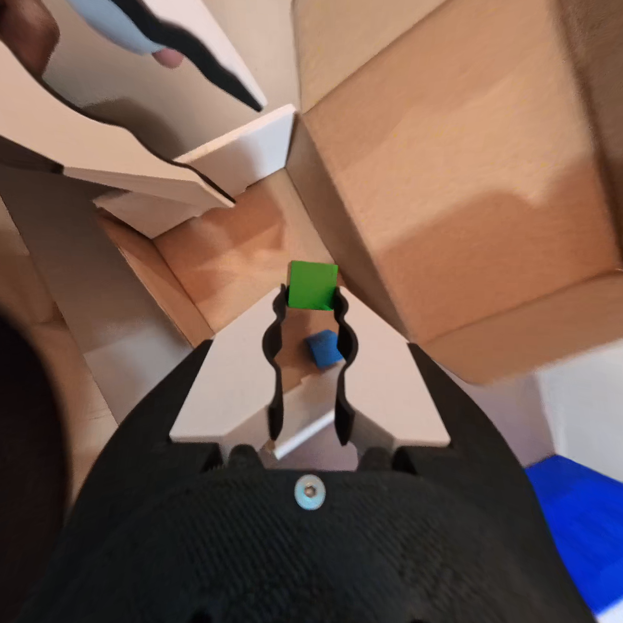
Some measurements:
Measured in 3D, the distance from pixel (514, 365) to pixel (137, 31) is 8.3 in.
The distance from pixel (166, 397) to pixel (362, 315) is 2.9 in.
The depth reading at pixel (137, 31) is 4.2 in.
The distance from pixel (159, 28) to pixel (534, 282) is 7.6 in.
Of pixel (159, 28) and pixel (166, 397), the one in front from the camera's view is pixel (166, 397).
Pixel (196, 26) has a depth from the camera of 3.8 in.
